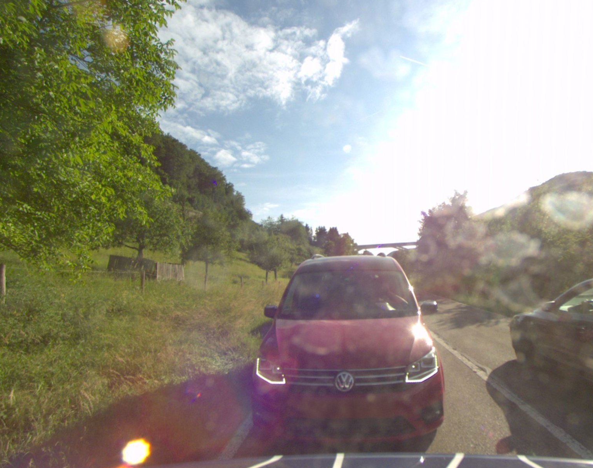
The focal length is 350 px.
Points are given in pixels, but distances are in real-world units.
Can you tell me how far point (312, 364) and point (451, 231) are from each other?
3066 centimetres

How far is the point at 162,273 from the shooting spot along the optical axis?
652 inches

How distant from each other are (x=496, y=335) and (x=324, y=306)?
5.92m

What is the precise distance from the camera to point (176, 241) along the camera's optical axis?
56.0 feet

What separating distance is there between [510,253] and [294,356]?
15433 mm

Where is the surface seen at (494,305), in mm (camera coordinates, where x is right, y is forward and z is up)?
(8285, 13547, -2950)

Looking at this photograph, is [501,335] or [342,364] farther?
[501,335]

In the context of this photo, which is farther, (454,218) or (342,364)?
(454,218)

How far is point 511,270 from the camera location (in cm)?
1467

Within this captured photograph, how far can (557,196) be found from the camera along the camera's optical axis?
19794mm

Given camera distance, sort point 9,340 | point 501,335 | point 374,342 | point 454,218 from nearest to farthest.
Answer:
point 374,342, point 9,340, point 501,335, point 454,218

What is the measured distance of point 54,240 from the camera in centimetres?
785

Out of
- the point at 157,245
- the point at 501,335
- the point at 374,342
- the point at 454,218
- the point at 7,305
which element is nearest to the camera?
the point at 374,342

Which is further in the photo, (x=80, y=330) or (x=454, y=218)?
(x=454, y=218)

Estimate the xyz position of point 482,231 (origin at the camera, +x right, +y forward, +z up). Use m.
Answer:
(15.13, 27.04, 0.26)

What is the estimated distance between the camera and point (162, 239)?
1812 centimetres

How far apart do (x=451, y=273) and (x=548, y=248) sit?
9.76 meters

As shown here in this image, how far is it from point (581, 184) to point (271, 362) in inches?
792

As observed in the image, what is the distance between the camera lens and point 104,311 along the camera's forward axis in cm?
823

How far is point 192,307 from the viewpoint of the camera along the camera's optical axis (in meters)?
10.1

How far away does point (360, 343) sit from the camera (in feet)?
10.4

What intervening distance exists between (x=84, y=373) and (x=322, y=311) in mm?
3425

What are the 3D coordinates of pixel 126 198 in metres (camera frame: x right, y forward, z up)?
(-4.42, 10.33, 0.87)
